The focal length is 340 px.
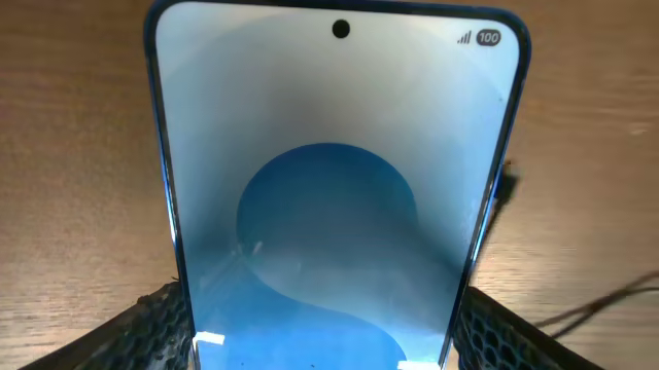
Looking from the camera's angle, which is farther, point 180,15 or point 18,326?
point 18,326

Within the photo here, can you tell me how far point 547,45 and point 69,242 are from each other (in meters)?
0.306

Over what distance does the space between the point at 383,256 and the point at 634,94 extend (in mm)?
234

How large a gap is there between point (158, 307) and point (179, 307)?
0.010 m

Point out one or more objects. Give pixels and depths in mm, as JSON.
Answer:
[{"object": "phone", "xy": [330, 195], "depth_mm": 78}]

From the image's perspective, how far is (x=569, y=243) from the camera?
0.775ft

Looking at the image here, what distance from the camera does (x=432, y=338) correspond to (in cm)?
9.5

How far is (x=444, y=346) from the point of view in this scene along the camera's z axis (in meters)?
0.096

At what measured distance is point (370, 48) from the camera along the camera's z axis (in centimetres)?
6.4

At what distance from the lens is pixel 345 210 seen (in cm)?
8.0

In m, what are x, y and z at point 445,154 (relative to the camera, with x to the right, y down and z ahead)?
(0.025, -0.007, 0.074)

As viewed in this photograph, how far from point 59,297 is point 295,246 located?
0.206m

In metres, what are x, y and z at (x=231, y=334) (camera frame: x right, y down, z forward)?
(-0.027, 0.041, 0.092)

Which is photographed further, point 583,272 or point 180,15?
point 583,272

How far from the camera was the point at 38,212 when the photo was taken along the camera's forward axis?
0.188 metres

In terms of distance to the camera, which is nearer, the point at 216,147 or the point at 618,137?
the point at 216,147

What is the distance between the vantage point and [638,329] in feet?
0.873

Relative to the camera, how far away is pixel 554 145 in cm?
21.4
